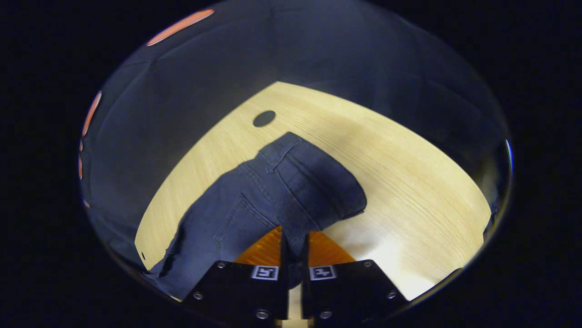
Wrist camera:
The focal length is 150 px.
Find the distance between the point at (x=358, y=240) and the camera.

13.8 cm

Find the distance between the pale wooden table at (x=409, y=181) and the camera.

14.9 cm

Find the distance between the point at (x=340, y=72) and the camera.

39.7 cm

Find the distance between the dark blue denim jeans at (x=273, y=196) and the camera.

19.2 cm

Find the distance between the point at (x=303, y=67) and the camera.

37.3 cm

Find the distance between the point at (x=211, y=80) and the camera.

25.6 cm

